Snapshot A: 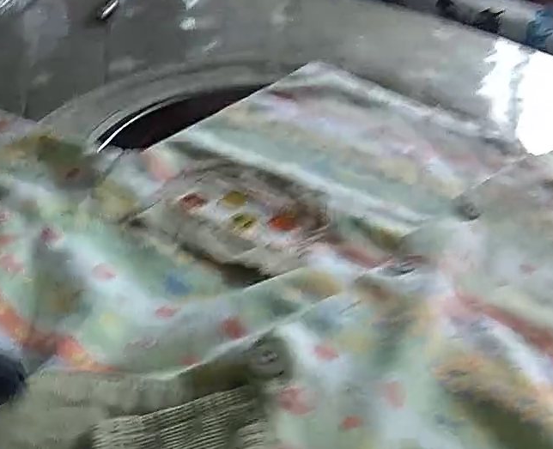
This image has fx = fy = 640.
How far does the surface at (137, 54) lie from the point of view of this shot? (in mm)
488 millimeters.
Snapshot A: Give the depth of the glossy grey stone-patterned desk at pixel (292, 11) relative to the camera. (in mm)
597 millimeters.
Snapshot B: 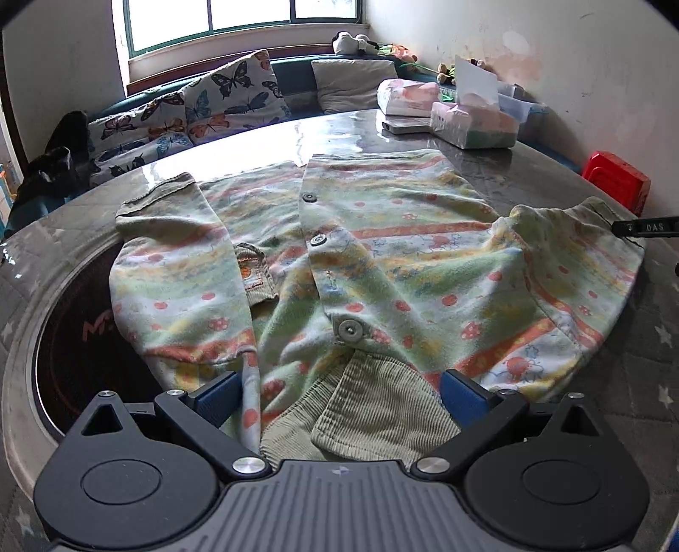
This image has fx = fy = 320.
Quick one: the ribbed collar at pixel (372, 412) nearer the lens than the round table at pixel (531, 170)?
Yes.
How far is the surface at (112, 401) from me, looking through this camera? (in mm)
75 millimeters.
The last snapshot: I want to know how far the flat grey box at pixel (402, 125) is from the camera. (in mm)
437 millimeters.
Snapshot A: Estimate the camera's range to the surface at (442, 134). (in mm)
409 millimeters.
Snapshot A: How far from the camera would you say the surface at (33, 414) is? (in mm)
193 millimeters.
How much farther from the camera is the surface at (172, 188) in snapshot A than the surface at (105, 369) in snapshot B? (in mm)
163 millimeters.
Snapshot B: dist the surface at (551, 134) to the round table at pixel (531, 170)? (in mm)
1516 millimeters.
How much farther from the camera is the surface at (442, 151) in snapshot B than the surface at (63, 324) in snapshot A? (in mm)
159 millimeters.
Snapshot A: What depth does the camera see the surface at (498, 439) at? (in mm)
212 millimeters.
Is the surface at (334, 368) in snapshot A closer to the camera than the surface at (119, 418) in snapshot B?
No.
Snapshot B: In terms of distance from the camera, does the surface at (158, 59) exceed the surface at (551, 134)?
Yes.
